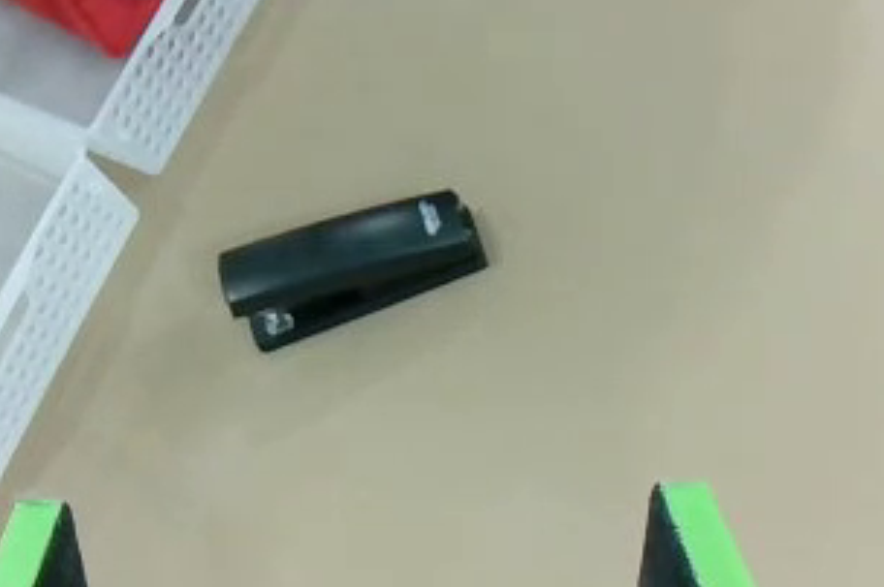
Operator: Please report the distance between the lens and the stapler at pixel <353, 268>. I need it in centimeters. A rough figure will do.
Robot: Roughly 46 cm
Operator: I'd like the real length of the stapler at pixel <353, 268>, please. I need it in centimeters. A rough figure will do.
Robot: Roughly 11 cm
